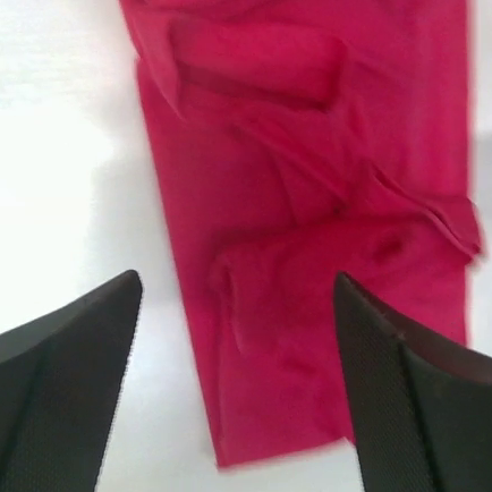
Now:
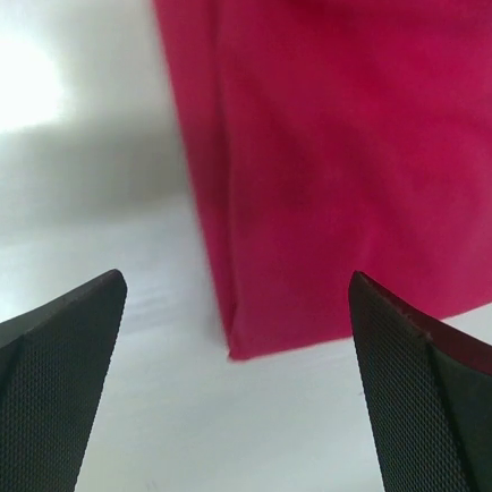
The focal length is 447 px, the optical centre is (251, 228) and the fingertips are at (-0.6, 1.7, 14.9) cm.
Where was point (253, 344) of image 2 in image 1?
[235, 456]
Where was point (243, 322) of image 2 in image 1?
[227, 439]
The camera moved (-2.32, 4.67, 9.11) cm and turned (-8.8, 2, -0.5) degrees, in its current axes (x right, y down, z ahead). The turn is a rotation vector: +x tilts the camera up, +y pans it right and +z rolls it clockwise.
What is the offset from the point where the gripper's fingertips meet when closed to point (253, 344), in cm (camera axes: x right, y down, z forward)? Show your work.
Match in image 1: (235, 456)
Lens distortion: small
Without the rotation = (235, 456) rotated by (8.8, -2, 0.5) degrees = (219, 375)
Shift in x = 219 − 253 = -34 px
Pixels from centre = 219 − 251 = -32 px
Depth = (focal length × move right − pixels from centre × move ahead) / shift = (447 × (-2.32) − (-32) × 9.11) / (-34) = (-1037.04 − (-291.52)) / (-34) = -745.52 / (-34) = 21.9 cm
Right of the camera = (x − centre x) × depth / focal length = (253 − 251) × 21.9 / 447 = 0.1 cm
Down from the camera = (y − centre y) × depth / focal length = (344 − 228) × 21.9 / 447 = 5.7 cm
Offset = (right, down, depth) − fingertips = (0.1, 5.7, 21.9) − (-0.6, 1.7, 14.9) = (0.7, 4.0, 7.0) cm
Would closing now pinch that exact spot? no
